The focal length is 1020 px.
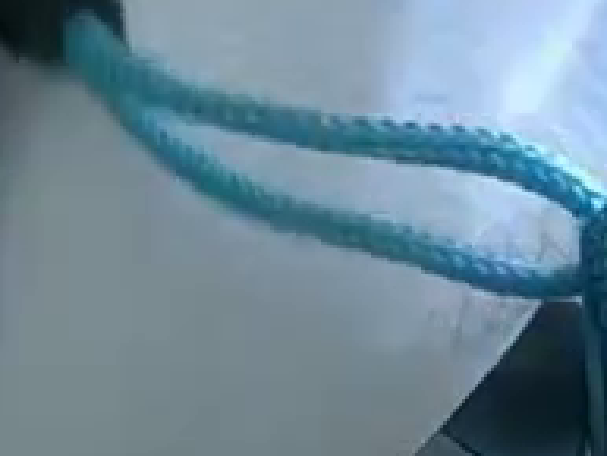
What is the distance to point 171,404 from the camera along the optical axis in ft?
0.481

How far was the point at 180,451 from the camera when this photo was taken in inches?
5.76

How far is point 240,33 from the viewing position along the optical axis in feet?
0.506

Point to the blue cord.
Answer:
(366,177)

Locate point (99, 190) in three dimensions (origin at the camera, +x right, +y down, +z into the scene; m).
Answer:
(-0.027, -0.005, 0.150)

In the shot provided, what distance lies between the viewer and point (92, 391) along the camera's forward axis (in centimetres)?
14.8

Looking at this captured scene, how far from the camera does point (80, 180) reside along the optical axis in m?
0.151

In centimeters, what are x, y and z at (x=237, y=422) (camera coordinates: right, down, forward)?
(-0.8, 2.6, 14.5)

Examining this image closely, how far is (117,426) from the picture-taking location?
0.147 metres

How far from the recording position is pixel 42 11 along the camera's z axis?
0.504 ft

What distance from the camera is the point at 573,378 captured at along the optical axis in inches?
3.25
